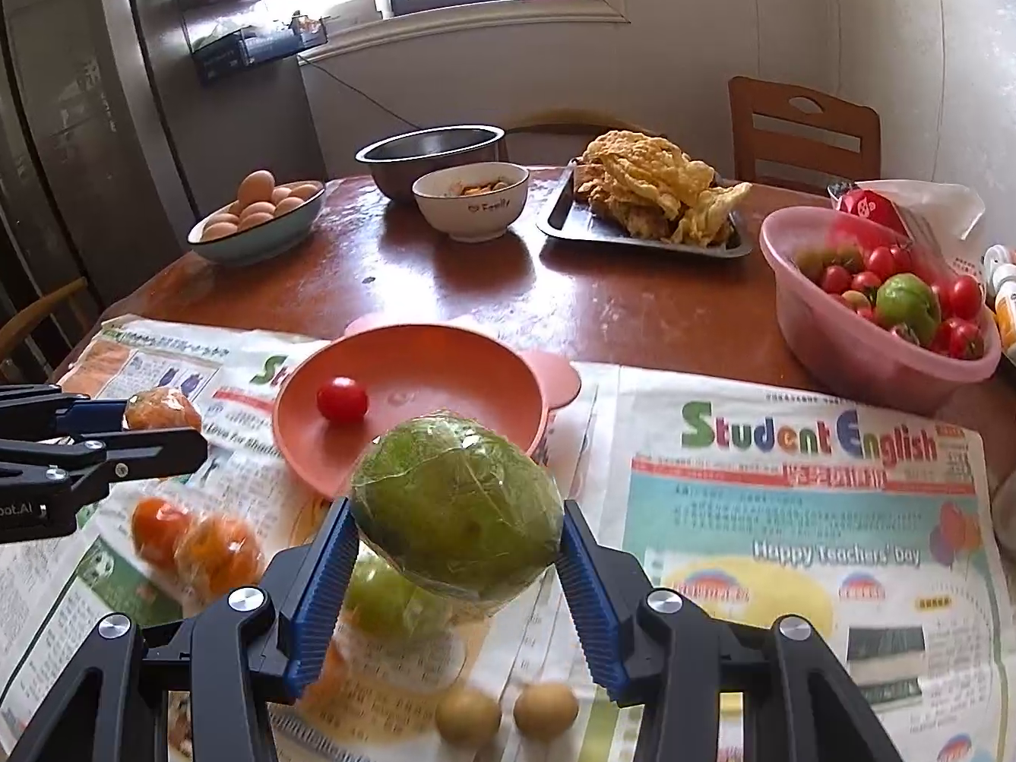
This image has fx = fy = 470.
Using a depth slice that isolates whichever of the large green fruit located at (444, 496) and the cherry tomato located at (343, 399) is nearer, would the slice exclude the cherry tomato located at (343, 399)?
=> yes
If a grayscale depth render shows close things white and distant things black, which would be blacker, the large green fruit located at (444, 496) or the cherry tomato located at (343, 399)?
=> the cherry tomato
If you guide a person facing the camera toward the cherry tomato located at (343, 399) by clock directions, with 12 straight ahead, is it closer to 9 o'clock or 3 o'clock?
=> 3 o'clock
